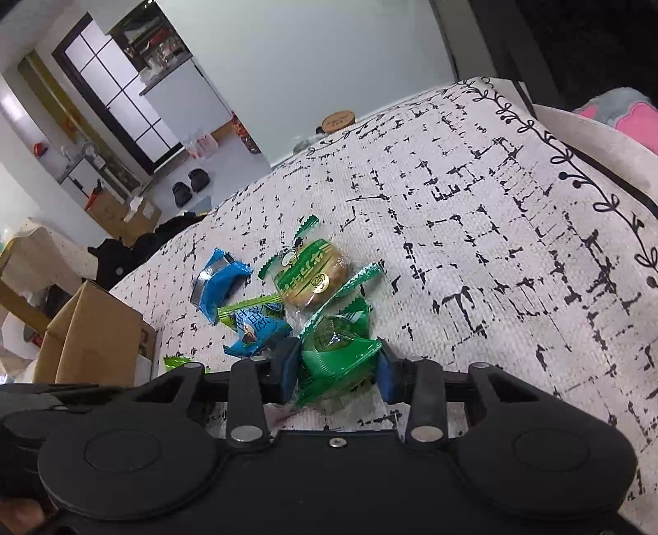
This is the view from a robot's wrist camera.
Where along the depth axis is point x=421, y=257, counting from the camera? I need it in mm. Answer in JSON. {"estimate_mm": 169}
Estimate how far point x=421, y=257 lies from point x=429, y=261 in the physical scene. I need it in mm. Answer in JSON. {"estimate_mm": 6}
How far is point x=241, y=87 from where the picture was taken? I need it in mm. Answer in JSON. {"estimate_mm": 1026}
